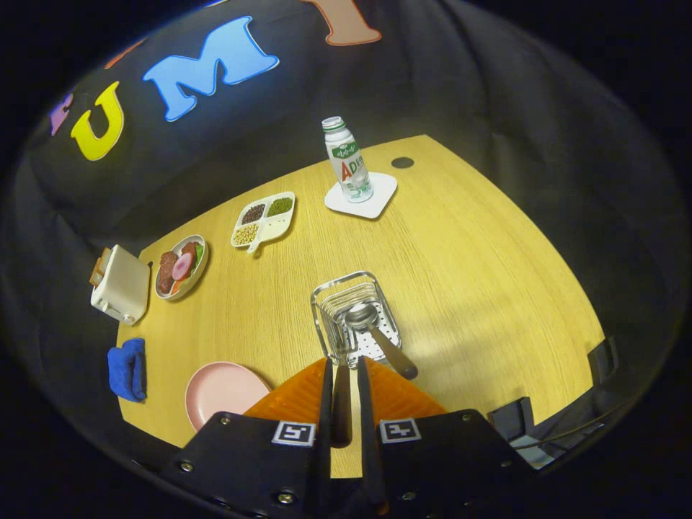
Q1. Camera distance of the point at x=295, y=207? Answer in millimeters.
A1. The camera is 541 mm from the point at x=295, y=207.

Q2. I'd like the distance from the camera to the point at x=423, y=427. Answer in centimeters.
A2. Maybe 5.9 cm.

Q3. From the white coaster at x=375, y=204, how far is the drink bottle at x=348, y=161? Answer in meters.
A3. Around 0.112 m.

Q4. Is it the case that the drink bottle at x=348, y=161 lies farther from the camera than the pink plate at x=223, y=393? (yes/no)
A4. Yes.

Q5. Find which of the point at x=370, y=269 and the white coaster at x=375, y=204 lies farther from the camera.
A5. The white coaster at x=375, y=204, by depth.

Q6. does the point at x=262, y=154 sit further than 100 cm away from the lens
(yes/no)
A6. No.

